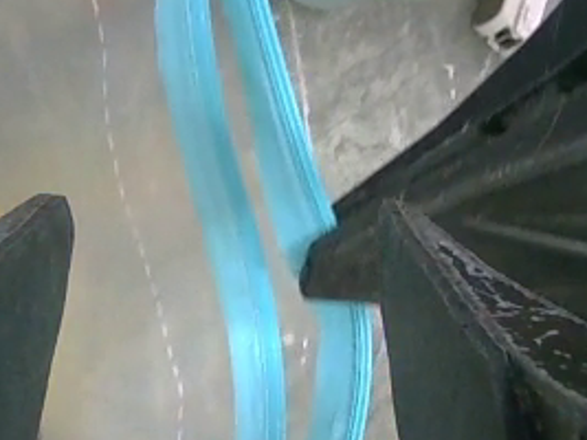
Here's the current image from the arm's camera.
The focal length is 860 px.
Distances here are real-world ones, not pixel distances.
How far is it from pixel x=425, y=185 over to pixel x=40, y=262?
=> 7.7 cm
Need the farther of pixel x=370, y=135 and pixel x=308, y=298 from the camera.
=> Pixel x=370, y=135
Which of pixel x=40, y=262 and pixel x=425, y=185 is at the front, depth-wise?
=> Pixel x=40, y=262
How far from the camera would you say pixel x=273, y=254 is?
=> 18.5 cm
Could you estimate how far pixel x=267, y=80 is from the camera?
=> 17.1 cm
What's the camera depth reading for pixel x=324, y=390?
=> 19.5 cm
